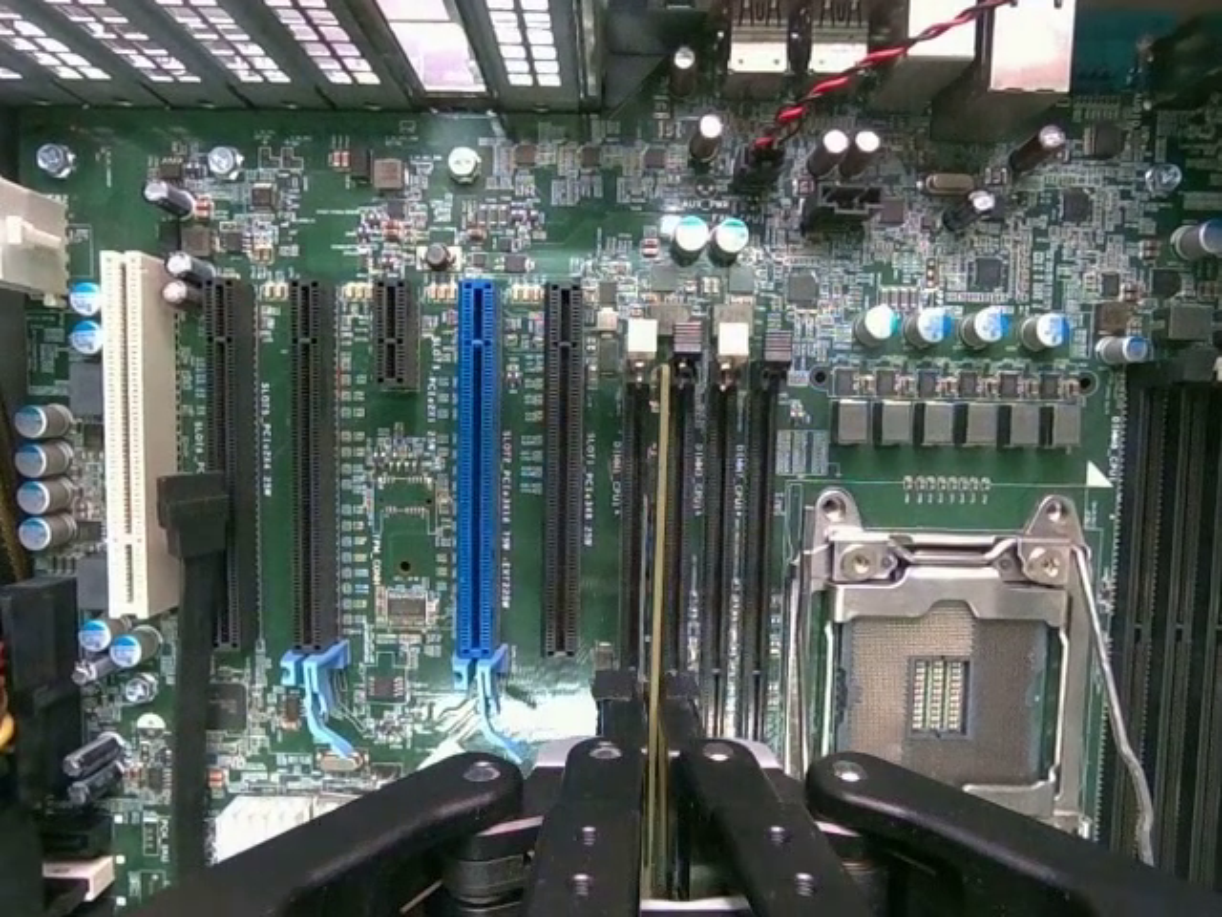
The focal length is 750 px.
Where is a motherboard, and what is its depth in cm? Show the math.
Pixel: (554, 405)
Endpoints: (51, 508), (1122, 472)
Apparent span = √((1122 - 51)² + (508 - 472)²) = 1072 px
True span ≈ 26.9 cm
Distance = focal length · true span / apparent span = 750 · 26.9 / 1072 = 18.8 cm
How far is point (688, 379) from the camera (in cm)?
17.4
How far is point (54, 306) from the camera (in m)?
0.18
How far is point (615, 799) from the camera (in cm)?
9.5
